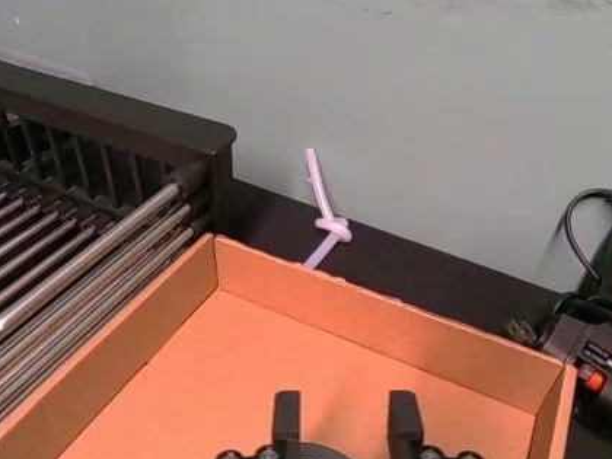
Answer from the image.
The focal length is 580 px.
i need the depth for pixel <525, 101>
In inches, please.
12.1 inches or so.
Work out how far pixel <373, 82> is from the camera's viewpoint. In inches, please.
It's 13.7 inches away.
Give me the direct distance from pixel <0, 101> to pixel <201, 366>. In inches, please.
Estimated: 8.6 inches.
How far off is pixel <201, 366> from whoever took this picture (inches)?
About 11.8 inches from the camera.
